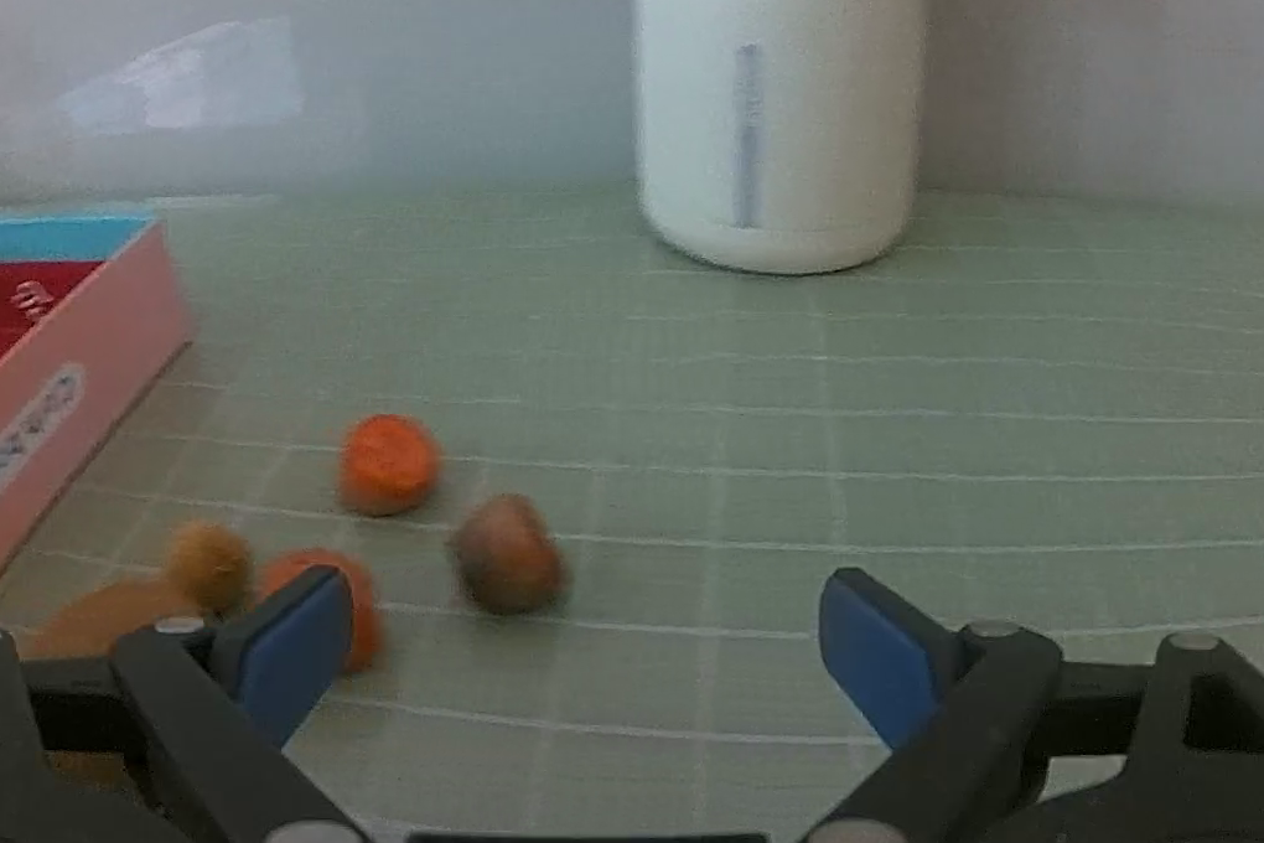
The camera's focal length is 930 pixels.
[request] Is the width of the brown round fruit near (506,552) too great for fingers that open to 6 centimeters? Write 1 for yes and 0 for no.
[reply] 0
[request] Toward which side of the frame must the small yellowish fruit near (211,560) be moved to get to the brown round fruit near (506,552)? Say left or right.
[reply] right
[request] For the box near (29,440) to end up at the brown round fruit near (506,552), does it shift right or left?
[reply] right
